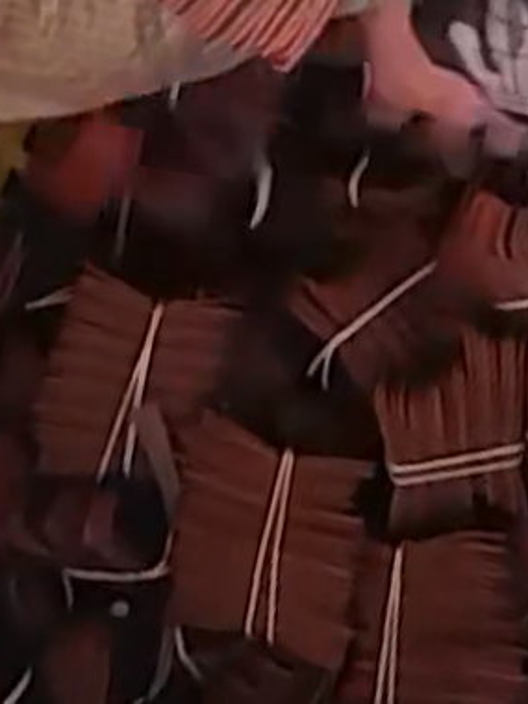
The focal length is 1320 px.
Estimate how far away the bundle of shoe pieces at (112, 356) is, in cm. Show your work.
Edge pixels: (116, 276), (50, 474)
Physical size ≈ 8.5 cm
Size in the image = √((116 - 50)² + (474 - 276)²) = 209 px
Distance = focal length × physical size / size in the image = 1320 × 8.5 / 209 = 53.7 cm
